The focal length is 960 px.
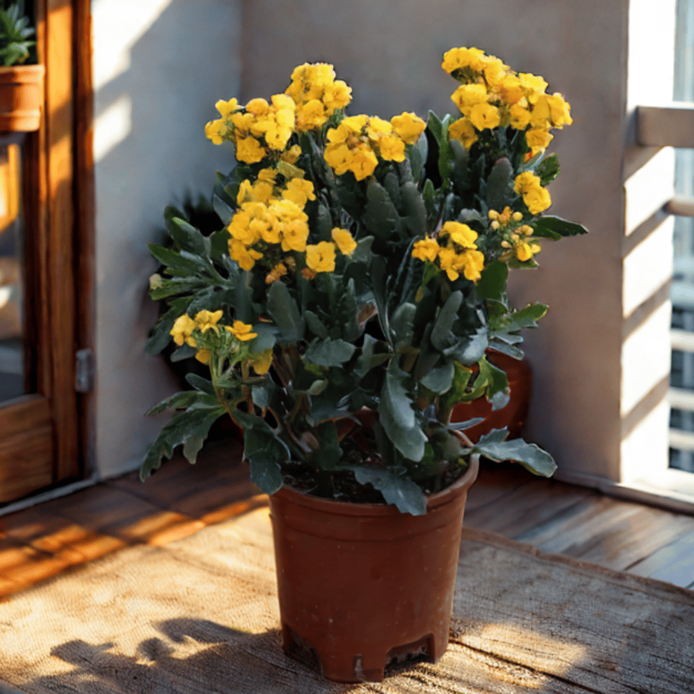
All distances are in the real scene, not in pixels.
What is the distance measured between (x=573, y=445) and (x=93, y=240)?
164 cm

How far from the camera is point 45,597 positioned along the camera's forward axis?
2.34m

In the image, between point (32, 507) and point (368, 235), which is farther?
point (32, 507)

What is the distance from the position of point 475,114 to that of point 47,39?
1642 mm

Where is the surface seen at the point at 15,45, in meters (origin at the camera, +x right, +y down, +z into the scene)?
(-0.94, -0.85, 2.71)

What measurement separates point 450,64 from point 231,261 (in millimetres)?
616

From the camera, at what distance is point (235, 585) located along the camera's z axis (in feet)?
7.95

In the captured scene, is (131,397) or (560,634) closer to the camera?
(560,634)

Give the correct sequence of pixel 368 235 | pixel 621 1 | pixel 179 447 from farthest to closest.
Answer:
pixel 179 447, pixel 621 1, pixel 368 235

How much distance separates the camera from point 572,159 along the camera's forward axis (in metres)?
2.95

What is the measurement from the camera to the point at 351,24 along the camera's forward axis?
10.6ft

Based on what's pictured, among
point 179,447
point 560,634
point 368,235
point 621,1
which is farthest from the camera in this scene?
point 179,447

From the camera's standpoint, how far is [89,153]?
291 cm

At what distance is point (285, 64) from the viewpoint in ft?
11.1

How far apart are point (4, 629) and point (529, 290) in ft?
6.07

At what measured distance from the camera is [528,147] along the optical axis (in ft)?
6.00

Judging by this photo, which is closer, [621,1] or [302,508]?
[302,508]

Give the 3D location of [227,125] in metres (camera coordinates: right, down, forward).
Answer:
(-0.22, -0.41, 1.78)

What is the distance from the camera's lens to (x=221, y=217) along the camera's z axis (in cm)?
193

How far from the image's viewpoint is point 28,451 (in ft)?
9.63

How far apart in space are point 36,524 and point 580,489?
1.66m

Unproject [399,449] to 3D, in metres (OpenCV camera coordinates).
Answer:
(0.09, 0.18, 1.70)

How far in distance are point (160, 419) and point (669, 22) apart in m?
2.07
